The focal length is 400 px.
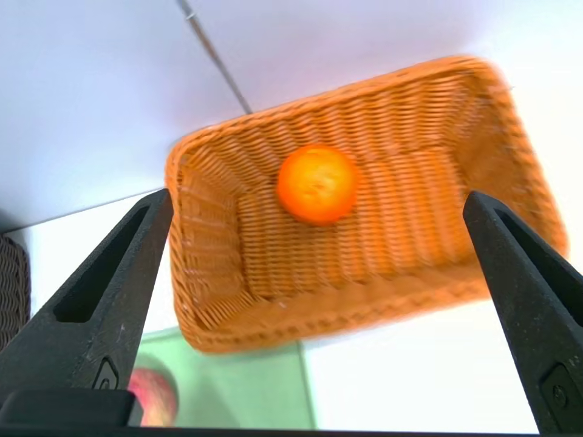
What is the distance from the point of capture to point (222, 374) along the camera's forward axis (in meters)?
0.38

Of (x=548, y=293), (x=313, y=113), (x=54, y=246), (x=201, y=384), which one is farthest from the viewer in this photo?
(x=54, y=246)

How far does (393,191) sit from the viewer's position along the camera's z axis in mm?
380

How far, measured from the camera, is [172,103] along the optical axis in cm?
32.3

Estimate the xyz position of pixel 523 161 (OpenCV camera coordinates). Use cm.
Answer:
(16.8, -4.1, 28.9)

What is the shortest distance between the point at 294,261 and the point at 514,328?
0.962 ft

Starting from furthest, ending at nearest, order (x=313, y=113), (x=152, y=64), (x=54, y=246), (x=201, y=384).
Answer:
(x=54, y=246), (x=201, y=384), (x=313, y=113), (x=152, y=64)

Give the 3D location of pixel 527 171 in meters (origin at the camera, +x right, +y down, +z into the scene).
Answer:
(0.170, -0.034, 0.286)

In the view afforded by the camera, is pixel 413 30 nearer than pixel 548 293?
No

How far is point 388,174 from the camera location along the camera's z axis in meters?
0.39

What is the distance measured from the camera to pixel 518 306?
0.09 m

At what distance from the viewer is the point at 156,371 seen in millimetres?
392

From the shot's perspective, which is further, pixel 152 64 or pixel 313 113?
pixel 313 113

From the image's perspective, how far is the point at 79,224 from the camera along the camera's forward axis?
469mm

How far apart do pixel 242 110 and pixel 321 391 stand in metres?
0.26

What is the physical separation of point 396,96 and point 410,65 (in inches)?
1.07

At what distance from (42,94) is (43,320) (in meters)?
0.28

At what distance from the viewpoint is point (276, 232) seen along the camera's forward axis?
39.4cm

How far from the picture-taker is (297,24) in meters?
0.27

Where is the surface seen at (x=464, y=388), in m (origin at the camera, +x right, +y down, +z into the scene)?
(0.145, 0.143, 0.332)

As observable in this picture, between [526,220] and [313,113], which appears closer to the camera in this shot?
[526,220]

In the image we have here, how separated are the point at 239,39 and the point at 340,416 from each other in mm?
317

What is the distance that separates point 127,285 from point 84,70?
248 mm
